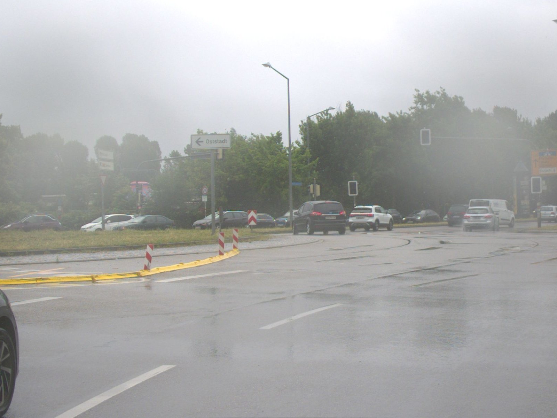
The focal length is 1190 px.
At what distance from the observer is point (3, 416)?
799cm

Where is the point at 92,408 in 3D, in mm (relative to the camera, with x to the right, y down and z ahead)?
(-1309, 1393, 8418)

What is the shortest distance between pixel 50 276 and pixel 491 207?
157 ft

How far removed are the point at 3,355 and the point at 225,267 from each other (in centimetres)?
1599

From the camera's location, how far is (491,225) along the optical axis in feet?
218

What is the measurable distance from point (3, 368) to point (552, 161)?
211 feet

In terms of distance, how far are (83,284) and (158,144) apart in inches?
675

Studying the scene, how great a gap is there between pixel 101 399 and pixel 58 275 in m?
12.8

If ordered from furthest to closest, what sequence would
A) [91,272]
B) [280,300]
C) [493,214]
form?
[493,214], [280,300], [91,272]

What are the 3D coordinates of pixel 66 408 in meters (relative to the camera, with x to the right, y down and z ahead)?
(-1.51, 1.41, 8.49)

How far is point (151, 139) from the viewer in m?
36.8

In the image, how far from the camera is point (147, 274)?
21.0 meters

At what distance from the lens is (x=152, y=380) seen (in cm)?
984

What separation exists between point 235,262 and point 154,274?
507 cm

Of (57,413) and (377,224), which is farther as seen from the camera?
(377,224)

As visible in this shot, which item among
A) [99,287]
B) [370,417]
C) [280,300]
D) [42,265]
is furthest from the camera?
[280,300]

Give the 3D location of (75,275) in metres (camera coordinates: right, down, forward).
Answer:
(-3.68, 1.20, 21.61)

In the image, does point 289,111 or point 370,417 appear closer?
point 370,417

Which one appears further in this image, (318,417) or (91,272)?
(91,272)

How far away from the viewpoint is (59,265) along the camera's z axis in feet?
80.6

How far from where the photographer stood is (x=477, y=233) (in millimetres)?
66457

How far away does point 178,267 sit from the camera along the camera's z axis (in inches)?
889

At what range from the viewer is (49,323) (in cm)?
1415
